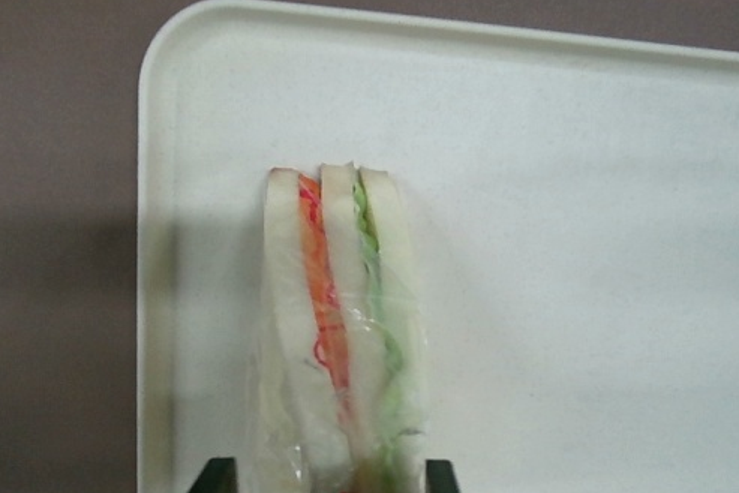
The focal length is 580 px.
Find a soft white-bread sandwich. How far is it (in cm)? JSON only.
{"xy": [342, 427], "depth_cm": 15.0}
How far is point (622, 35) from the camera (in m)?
0.229
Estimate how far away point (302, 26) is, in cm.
21.9
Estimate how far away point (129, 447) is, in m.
0.247
